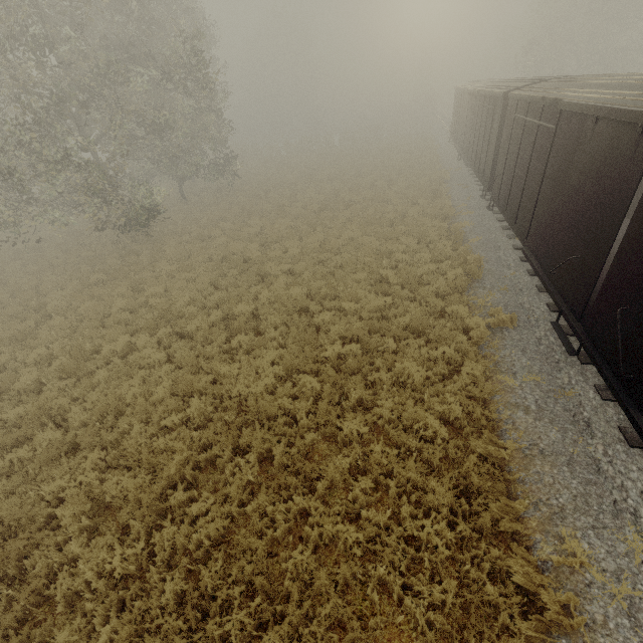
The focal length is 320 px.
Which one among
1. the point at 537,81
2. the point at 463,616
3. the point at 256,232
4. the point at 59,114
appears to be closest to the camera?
the point at 463,616

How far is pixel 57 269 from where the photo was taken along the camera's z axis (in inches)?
644

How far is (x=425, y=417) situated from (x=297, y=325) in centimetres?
496

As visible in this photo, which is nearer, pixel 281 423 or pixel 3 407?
pixel 281 423

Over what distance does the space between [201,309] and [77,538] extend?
7.16m

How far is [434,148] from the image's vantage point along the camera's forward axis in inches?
1233

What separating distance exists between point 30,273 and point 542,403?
2243 cm

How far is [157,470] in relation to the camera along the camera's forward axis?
255 inches

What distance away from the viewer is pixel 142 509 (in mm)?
5684

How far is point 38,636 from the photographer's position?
186 inches

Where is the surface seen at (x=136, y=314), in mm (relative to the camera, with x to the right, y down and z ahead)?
(-6734, -237, 11680)

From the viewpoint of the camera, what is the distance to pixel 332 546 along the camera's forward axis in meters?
5.39

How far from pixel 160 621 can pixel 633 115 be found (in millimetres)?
9948

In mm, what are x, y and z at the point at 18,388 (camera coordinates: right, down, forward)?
(-8362, 1844, 8875)

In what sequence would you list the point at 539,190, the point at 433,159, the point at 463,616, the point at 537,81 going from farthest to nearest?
the point at 433,159 > the point at 537,81 > the point at 539,190 > the point at 463,616

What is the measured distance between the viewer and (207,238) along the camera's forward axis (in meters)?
17.7

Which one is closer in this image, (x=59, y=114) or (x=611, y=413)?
(x=611, y=413)

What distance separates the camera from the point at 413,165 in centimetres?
2705

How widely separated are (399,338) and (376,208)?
11.6 metres

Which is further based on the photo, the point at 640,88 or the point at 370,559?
the point at 640,88

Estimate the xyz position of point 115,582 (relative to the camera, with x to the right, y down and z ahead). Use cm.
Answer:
(-334, 421, 520)

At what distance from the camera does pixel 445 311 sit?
10406 mm
